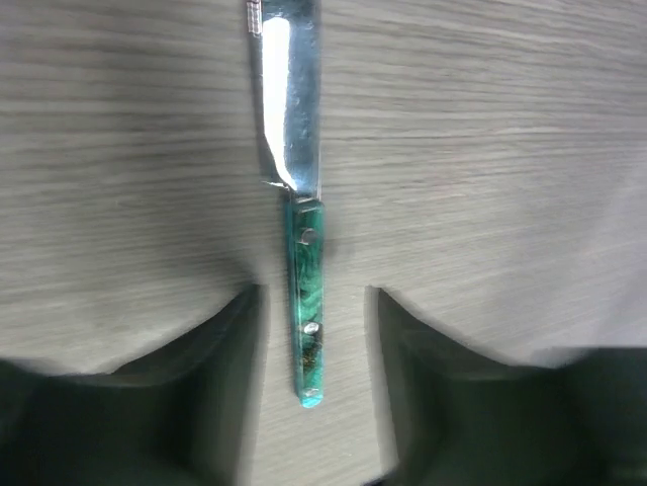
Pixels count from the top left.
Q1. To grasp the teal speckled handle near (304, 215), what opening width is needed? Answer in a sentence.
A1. The teal speckled handle near (304, 215) is approximately 0.5 in in width.

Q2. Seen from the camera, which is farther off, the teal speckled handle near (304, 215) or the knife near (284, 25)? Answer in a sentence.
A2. From the camera's viewpoint, the farther of the teal speckled handle near (304, 215) and the knife near (284, 25) is the teal speckled handle.

